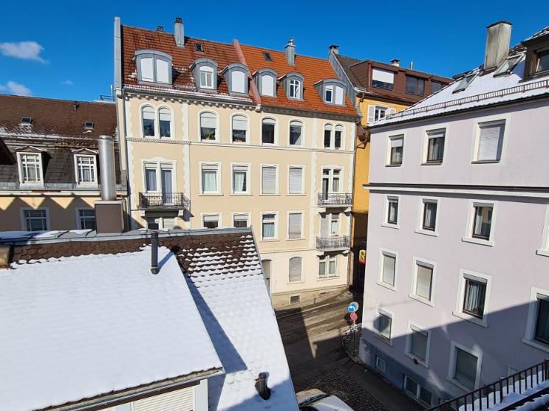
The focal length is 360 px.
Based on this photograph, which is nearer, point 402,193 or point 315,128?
point 402,193

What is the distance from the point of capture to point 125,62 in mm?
20647

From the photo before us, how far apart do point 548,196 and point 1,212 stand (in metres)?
24.7

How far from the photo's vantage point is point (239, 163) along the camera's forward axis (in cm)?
2210

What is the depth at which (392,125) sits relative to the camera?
15.1 metres

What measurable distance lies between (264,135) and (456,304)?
580 inches

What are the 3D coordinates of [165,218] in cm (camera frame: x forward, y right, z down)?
(2112, -627, 83)

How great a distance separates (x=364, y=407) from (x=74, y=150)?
20090mm

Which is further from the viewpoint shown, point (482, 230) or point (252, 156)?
point (252, 156)

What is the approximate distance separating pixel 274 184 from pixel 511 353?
15523 mm

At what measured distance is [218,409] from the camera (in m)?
6.34

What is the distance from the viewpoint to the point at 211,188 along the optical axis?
21.9m

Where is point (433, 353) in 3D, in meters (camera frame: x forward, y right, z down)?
(12.88, 5.87, 5.47)

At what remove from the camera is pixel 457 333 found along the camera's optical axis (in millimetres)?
12102

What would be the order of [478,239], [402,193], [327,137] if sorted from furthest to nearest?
[327,137], [402,193], [478,239]

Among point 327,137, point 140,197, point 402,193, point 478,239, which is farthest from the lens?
point 327,137

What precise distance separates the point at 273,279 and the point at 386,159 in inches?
442

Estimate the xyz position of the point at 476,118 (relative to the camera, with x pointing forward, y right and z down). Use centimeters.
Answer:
(1193, 657, -279)

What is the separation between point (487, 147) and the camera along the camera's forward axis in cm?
1174

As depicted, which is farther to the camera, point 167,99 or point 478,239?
point 167,99

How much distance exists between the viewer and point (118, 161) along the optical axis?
22.2m

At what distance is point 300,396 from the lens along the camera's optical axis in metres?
12.8

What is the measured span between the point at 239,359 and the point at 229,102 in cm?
1713
